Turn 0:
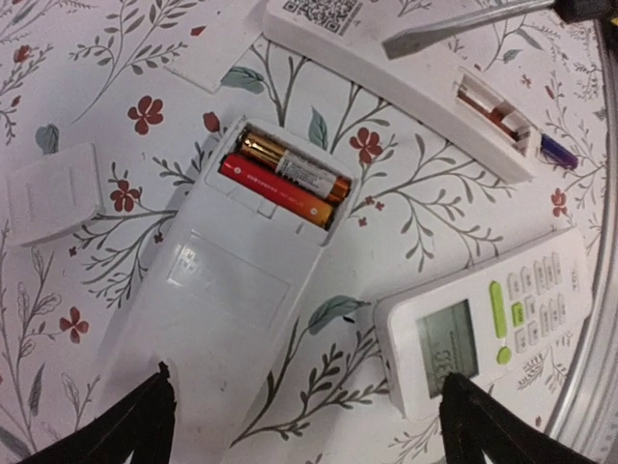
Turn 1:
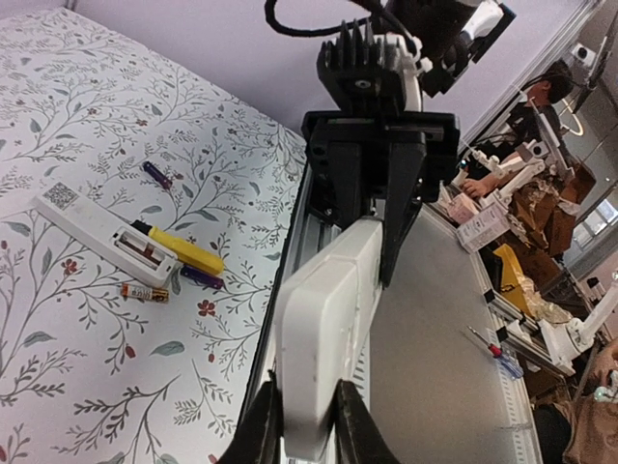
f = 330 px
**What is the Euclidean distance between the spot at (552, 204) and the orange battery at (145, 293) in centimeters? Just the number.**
451.3

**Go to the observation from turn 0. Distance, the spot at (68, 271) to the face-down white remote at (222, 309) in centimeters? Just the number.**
7.0

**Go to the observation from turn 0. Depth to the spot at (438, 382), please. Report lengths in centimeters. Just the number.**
11.9

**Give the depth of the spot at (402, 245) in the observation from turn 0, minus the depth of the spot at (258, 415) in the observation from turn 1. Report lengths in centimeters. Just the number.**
6.7

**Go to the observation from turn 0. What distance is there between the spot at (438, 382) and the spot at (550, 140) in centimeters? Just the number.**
15.1

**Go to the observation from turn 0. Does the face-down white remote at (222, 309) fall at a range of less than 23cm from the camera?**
Yes

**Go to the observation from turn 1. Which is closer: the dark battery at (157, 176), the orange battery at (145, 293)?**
orange battery

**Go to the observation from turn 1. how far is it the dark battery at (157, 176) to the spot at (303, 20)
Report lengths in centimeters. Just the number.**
45.0

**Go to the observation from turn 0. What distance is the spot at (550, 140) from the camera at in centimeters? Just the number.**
15.4

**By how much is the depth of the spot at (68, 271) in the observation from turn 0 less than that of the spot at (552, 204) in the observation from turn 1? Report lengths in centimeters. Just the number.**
325.2

